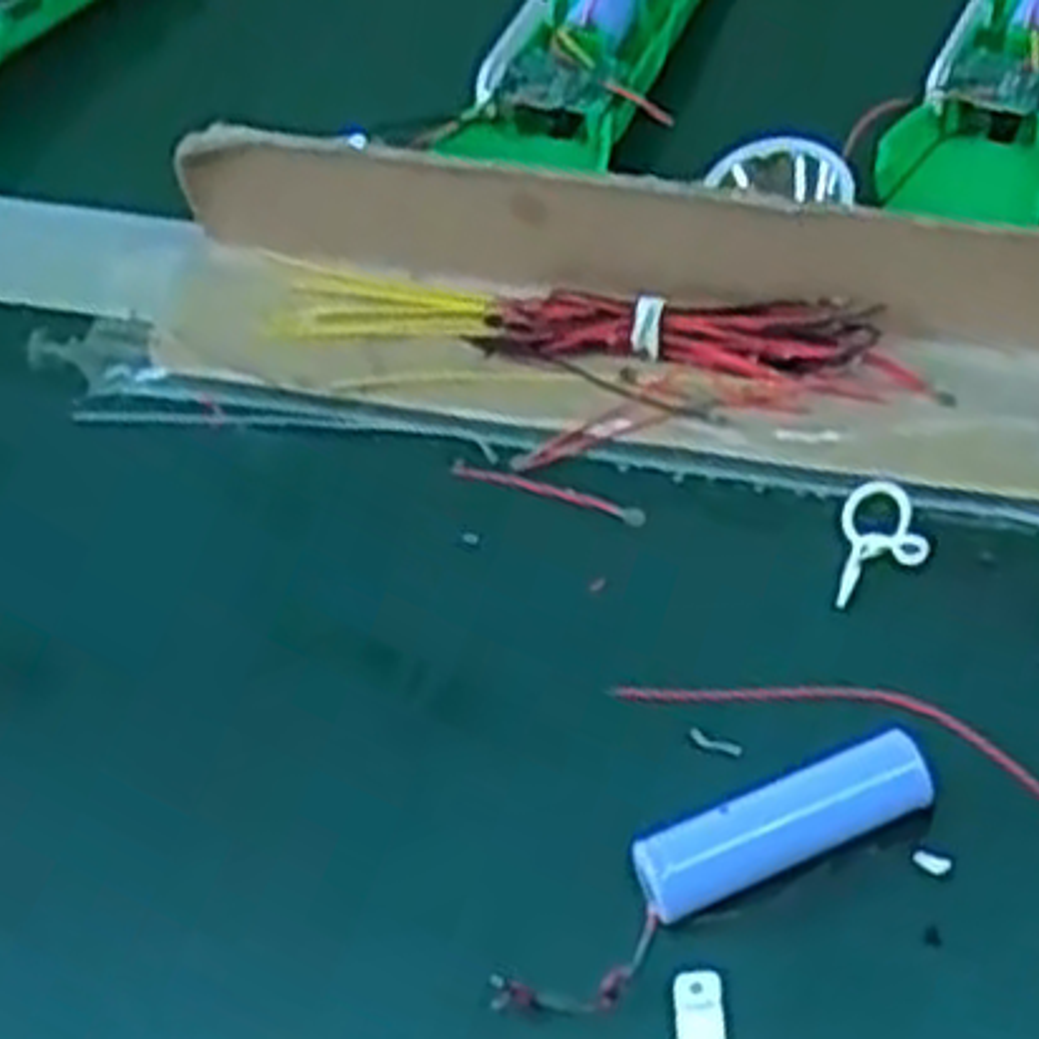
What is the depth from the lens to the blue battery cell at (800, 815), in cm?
39.4
